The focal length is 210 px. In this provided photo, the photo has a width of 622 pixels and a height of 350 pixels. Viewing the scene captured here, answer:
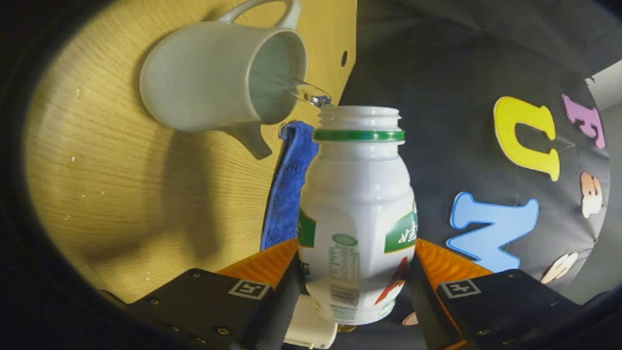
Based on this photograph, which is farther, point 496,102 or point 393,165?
point 496,102

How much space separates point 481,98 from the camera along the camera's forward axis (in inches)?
13.75

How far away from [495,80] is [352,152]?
55.9 cm

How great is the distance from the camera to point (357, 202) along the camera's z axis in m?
0.08

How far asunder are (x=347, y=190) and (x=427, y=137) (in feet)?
1.52

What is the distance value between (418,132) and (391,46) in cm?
27.4

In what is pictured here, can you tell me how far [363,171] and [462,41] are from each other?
1.889 ft

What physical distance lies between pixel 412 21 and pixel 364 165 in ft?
1.94

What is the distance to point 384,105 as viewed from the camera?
1.549 ft

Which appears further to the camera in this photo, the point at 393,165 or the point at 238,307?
the point at 393,165

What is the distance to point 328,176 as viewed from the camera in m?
0.09

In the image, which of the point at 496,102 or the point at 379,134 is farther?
the point at 496,102

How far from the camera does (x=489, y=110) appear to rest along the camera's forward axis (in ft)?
1.15

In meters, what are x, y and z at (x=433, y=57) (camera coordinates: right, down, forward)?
(0.293, -0.336, 0.373)

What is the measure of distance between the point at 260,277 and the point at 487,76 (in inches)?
24.29

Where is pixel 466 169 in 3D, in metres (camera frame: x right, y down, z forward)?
(0.391, -0.013, 0.427)

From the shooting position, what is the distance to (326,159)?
91 mm

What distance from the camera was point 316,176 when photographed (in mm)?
94

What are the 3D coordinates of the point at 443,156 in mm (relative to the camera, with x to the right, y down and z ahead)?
(325, -51, 442)

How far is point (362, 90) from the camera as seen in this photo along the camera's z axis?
1.578 feet

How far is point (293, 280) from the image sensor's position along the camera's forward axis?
0.10 metres
